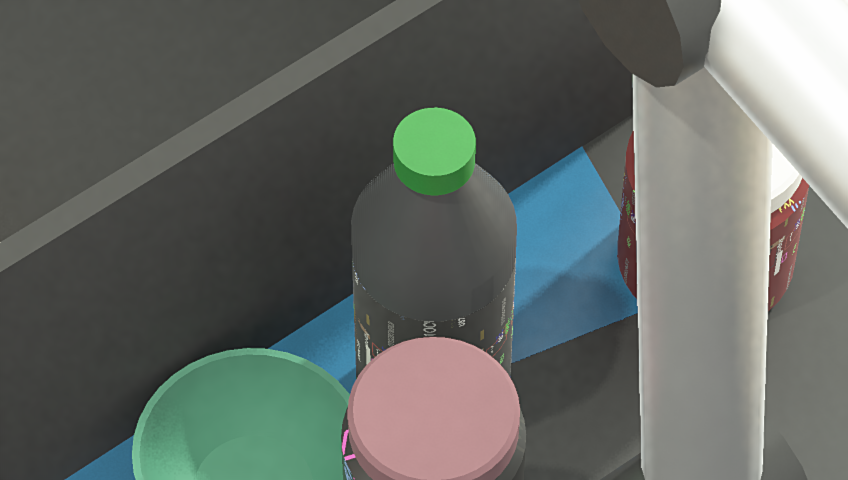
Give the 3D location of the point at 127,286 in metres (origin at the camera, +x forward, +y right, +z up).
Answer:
(1.239, -0.113, -0.018)

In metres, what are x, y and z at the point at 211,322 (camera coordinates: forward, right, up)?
(1.303, -0.085, -0.033)

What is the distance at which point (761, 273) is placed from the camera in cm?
104.8

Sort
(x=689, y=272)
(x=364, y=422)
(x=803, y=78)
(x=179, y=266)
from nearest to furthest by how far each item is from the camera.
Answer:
(x=803, y=78), (x=689, y=272), (x=364, y=422), (x=179, y=266)

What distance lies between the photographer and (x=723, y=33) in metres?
0.917

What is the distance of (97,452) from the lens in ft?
4.331

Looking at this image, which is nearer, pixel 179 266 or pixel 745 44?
pixel 745 44

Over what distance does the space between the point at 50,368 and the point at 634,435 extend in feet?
0.810

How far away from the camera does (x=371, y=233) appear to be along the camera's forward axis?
1.215m

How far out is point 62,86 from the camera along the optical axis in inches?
55.89

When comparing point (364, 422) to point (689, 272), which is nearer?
point (689, 272)

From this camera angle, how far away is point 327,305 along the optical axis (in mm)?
1358

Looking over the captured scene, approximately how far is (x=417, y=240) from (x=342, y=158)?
8.6cm

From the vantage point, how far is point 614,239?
4.529 ft

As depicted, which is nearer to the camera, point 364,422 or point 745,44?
point 745,44

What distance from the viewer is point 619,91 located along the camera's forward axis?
1.391 metres

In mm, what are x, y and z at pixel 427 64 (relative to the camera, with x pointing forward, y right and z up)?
(1266, 1, 69)

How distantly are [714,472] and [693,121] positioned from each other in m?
0.192

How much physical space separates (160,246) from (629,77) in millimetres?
254

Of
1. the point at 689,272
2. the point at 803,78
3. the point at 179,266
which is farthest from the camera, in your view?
the point at 179,266

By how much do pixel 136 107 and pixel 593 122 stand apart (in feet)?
0.654

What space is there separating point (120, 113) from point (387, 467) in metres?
0.309

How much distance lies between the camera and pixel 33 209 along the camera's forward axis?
138.5 cm
